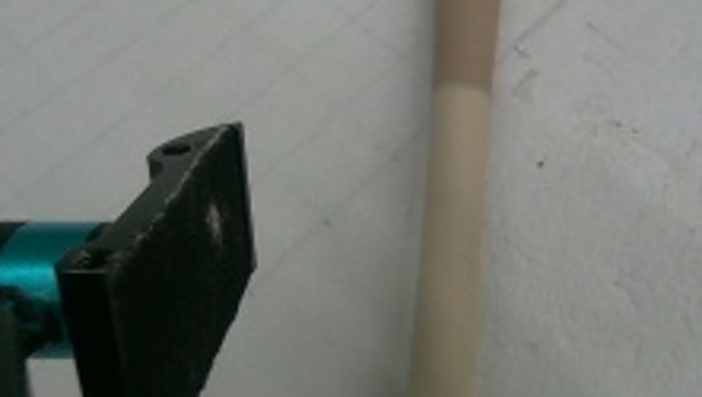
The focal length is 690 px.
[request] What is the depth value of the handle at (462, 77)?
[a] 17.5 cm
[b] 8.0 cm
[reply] a
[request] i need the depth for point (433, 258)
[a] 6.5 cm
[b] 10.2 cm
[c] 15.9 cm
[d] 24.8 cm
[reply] c
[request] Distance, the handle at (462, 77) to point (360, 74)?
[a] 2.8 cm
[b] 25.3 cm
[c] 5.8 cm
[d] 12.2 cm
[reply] a
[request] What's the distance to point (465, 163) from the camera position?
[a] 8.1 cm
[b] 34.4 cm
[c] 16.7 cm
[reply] c
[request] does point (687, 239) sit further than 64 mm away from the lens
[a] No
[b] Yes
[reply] b
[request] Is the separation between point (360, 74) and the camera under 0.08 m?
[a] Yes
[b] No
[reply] b
